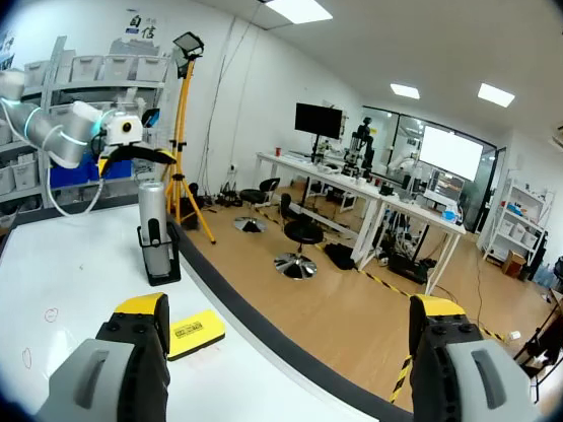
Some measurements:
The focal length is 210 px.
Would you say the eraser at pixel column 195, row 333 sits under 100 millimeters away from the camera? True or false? false
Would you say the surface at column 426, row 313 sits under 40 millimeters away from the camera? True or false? false
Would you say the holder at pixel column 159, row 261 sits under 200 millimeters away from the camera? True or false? false
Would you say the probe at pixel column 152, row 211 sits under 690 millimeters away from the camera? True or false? true
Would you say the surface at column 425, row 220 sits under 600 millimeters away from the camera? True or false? false
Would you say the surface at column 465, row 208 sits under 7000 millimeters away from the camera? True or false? true
